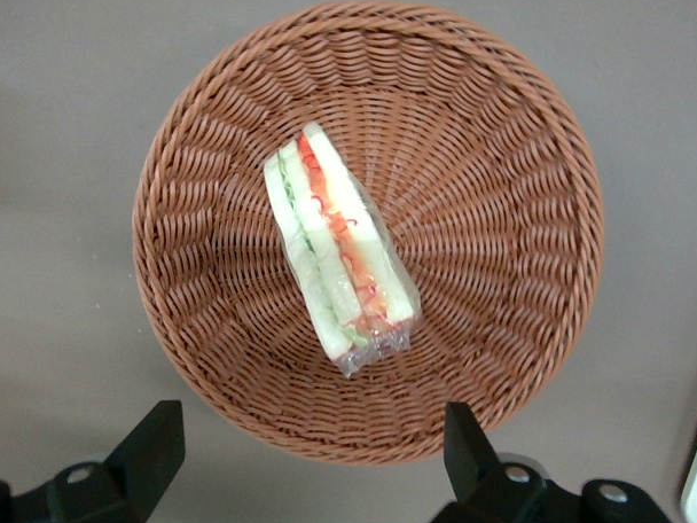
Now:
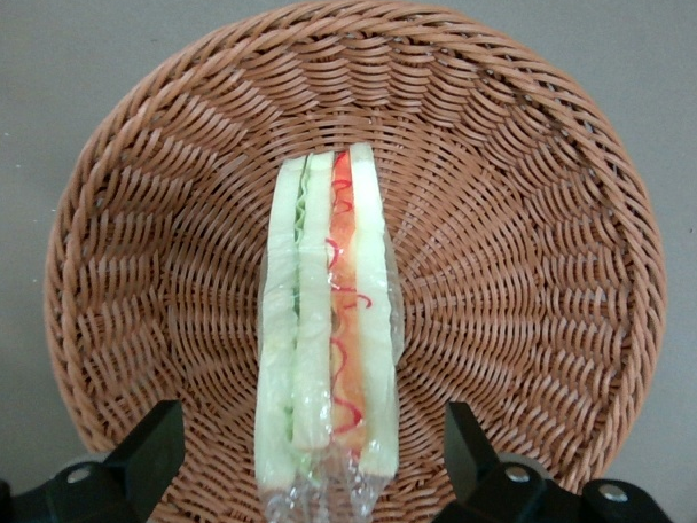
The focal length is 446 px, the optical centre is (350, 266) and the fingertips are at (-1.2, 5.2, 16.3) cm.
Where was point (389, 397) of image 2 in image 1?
[388, 270]
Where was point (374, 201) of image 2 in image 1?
[334, 157]
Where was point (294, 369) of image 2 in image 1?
[321, 281]
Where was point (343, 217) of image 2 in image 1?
[316, 177]
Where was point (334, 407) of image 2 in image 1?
[357, 292]
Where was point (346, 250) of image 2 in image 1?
[326, 196]
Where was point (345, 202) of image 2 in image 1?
[315, 167]
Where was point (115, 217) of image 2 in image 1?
[172, 254]
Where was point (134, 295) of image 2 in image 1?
[209, 305]
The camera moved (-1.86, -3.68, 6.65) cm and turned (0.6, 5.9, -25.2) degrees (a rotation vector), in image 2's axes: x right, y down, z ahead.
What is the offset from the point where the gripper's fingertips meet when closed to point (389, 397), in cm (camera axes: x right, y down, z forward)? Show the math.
In image 1: (388, 270)
Lens distortion: small
With the camera's turn undone = (388, 270) rotated by (-0.6, -5.9, 25.2) degrees = (337, 280)
Shift in y = 280 - 397 = -117 px
Pixels from centre = 280 - 266 = 14 px
Depth = (focal length * move down - pixels from centre * move ahead) / shift = (446 * (-3.68) - 14 * 6.65) / (-117) = (-1641.28 - 93.1) / (-117) = -1734.38 / (-117) = 14.8 cm
Right of the camera = (x - centre x) * depth / focal length = (389 - 350) * 14.8 / 446 = 1.3 cm
Down from the camera = (y - centre y) * depth / focal length = (397 - 266) * 14.8 / 446 = 4.3 cm
Offset = (right, down, depth) - fingertips = (1.3, 4.3, 14.8) - (-1.2, 5.2, 16.3) = (2.5, -0.9, -1.5) cm
Would closing now pinch that exact spot? maybe
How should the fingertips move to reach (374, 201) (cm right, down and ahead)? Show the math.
In image 1: (334, 157)
Lens distortion: small
With the camera's turn undone = (334, 157) rotated by (-0.6, -5.9, 25.2) degrees = (336, 155)
Shift in y = 155 - 201 = -46 px
Pixels from centre = 155 - 266 = -111 px
Depth = (focal length * move down - pixels from centre * move ahead) / shift = (446 * (-3.68) - (-111) * 6.65) / (-46) = (-1641.28 - (-738.15)) / (-46) = -903.13 / (-46) = 19.6 cm
Right of the camera = (x - centre x) * depth / focal length = (374 - 350) * 19.6 / 446 = 1.1 cm
Down from the camera = (y - centre y) * depth / focal length = (201 - 266) * 19.6 / 446 = -2.9 cm
Offset = (right, down, depth) - fingertips = (1.1, -2.9, 19.6) - (-1.2, 5.2, 16.3) = (2.3, -8.1, 3.3) cm
Would closing now pinch that exact spot? no
